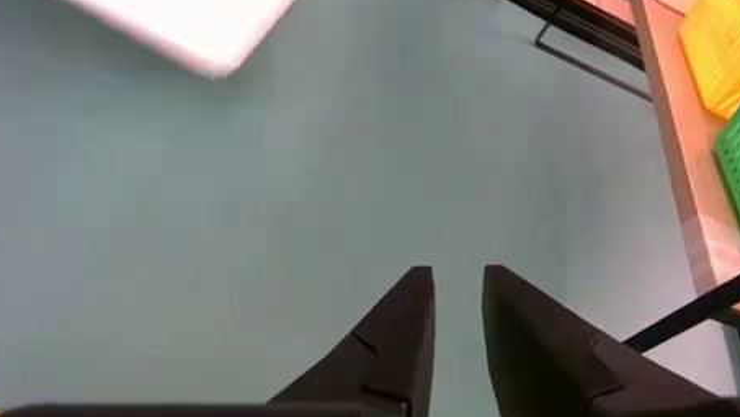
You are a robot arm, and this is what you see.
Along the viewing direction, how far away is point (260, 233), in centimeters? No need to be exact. It's 33 centimeters away.
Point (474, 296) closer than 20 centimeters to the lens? no
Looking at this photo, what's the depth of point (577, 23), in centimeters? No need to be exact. About 60 centimeters from the camera.
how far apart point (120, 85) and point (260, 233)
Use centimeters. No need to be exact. The distance is about 14 centimeters.
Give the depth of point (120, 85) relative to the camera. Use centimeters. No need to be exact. I'd say 36 centimeters.
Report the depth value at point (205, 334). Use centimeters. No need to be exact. 29 centimeters or so.
